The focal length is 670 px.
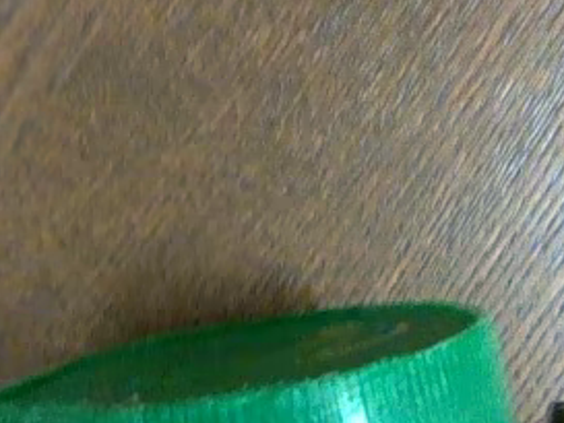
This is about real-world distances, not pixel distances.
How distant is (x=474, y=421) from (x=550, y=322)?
0.191 feet

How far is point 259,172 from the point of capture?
12.9 centimetres

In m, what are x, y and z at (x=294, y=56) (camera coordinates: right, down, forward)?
(0.002, -0.030, 0.130)

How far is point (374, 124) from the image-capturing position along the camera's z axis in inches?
5.11

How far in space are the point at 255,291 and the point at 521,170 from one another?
0.056 metres

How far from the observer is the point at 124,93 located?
129mm

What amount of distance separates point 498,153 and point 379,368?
0.073m

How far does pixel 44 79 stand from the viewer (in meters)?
0.129

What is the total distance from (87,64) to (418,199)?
0.069m

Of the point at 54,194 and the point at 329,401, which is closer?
the point at 329,401

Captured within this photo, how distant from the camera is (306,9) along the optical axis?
0.429ft

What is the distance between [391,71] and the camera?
130 mm

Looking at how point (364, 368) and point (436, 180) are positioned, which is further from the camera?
point (436, 180)

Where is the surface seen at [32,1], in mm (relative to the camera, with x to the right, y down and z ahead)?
(-49, -41, 130)

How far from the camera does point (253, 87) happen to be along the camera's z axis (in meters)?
0.130

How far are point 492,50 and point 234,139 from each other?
0.173ft

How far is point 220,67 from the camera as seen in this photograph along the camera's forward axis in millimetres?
130

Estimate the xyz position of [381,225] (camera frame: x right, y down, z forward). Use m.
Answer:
(0.019, 0.003, 0.129)

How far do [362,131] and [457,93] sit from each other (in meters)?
0.020

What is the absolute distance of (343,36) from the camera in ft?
0.429
